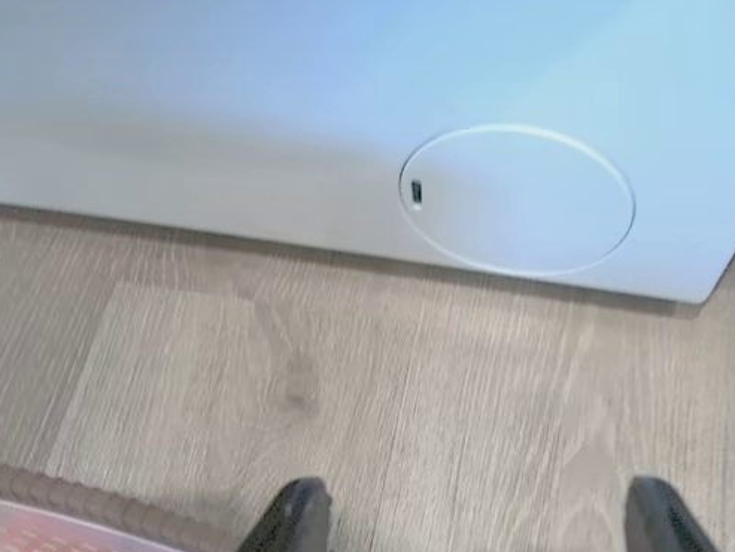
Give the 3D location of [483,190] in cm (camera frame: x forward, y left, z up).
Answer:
(34.2, -5.3, 3.9)

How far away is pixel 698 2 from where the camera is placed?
23.0 cm

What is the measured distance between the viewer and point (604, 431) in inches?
15.30

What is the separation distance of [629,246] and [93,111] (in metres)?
0.257

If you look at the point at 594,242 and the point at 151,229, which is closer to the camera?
the point at 594,242

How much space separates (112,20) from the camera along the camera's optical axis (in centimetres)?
29.9

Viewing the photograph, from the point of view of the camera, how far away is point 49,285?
469 millimetres

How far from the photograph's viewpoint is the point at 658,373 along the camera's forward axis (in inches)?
15.87

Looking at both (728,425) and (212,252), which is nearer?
(728,425)

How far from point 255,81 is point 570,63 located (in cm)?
12.4

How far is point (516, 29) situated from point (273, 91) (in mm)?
105

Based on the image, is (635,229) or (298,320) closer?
(635,229)

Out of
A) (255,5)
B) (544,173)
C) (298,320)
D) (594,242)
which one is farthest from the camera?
(298,320)

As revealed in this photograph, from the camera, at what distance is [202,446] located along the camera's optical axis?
40.8cm

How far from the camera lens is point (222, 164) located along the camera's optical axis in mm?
370

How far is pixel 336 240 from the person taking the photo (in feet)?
1.359

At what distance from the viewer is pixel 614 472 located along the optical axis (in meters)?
0.376

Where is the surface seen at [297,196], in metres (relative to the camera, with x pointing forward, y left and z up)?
(0.379, 0.034, 0.038)

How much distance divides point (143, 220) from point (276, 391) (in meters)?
0.123

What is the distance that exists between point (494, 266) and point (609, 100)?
0.460 feet

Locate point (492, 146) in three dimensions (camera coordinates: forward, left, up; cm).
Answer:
(31.3, -5.2, 5.4)

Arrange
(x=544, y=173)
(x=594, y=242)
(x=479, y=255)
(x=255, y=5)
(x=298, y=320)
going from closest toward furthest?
(x=255, y=5), (x=544, y=173), (x=594, y=242), (x=479, y=255), (x=298, y=320)

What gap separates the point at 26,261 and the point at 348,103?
0.269m
